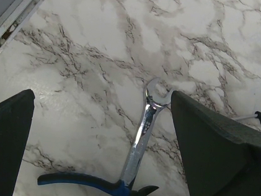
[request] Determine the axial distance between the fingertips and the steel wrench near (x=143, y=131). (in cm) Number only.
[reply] 6.6
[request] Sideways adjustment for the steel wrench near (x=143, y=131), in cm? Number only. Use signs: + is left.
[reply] -4.9
